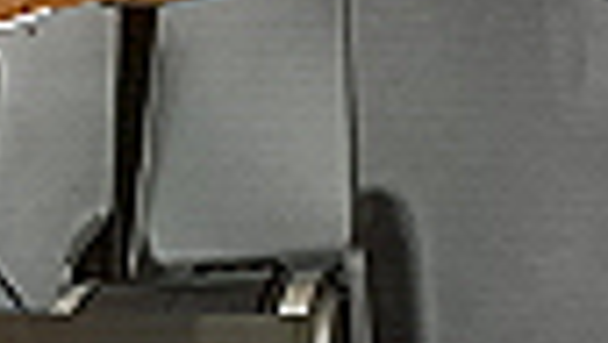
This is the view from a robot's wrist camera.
**Question:** Give me the depth of the spot at (582, 167). I need it in inches.
**Answer:** I'd estimate 15.7 in.

**Question:** Work out how far the spot at (132, 239) is from the camera's viewpoint. I need it in inches.
**Answer:** Around 19.1 in.

**Question:** distance the spot at (368, 296) and the spot at (118, 96)
I need it in inches.
**Answer:** Looks like 10.1 in.

**Question:** What's the 3D distance the spot at (60, 175) to the spot at (525, 182) in inches?
**Answer:** They're about 13.5 in apart.

**Question:** Estimate depth: the spot at (411, 139). I need it in inches.
**Answer:** Approximately 16.6 in.

**Question:** Which of the spot at (118, 96) and the spot at (368, 296) is at the greater distance from the camera?
**Answer:** Farther: the spot at (118, 96)

